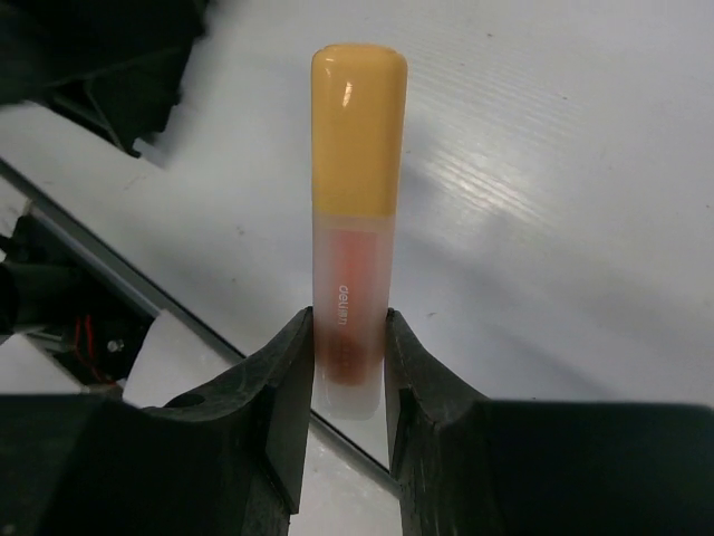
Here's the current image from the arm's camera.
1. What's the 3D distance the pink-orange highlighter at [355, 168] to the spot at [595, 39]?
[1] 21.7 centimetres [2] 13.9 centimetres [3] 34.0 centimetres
1
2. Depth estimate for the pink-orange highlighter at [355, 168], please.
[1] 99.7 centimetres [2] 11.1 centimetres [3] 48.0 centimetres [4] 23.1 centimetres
2
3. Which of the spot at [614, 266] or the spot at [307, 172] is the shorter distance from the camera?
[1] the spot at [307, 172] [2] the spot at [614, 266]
2
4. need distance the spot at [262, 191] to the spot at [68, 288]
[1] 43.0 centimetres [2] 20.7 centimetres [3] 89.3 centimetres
2
